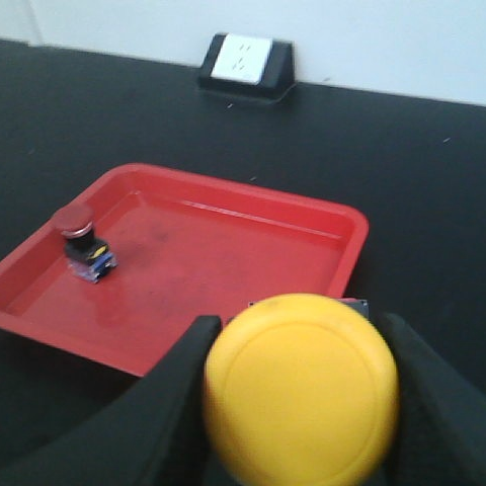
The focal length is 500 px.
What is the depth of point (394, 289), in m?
0.501
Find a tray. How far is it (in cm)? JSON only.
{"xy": [204, 245], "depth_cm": 55.4}
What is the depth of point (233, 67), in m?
0.839
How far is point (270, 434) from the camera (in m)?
0.070
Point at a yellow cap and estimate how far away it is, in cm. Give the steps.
Position in the image: (301, 395)
Edge pixels: (205, 389), (397, 389)
Size in the image = 397 − 205 = 192 px
True size ≈ 3.4 cm
Distance = focal length × true size / size in the image = 500 × 3.4 / 192 = 8.9 cm
